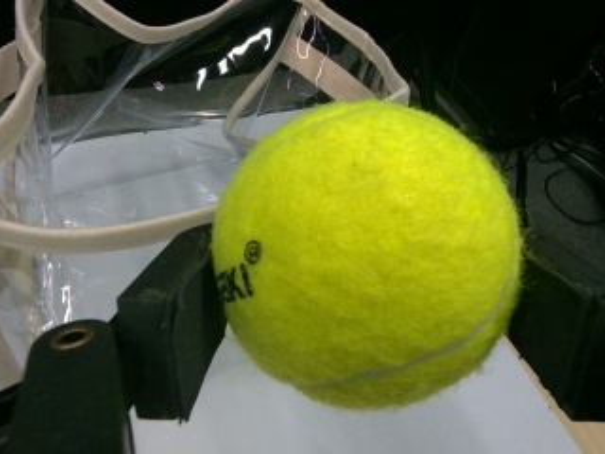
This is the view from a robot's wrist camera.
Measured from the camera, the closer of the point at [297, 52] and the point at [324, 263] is the point at [324, 263].
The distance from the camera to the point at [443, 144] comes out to 71 mm.
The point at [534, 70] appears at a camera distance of 1308 mm.
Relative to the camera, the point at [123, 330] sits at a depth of 69 mm.
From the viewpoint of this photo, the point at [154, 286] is 72 mm away.
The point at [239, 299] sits 79 mm from the camera.
